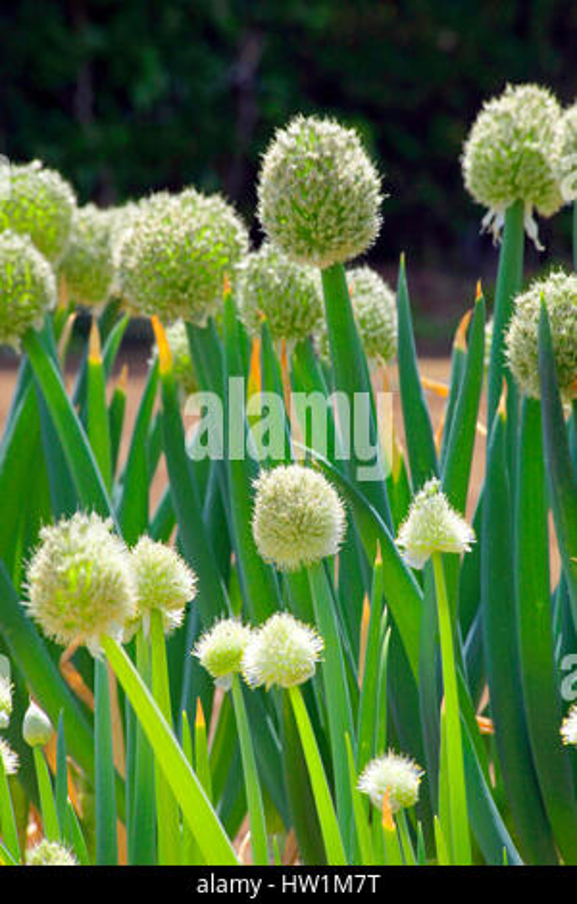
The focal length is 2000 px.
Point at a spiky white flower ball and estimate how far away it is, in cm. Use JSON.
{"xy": [514, 156], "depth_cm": 91.2}
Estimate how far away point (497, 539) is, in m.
0.84
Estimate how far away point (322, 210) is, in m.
0.81
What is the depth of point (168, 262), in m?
0.93
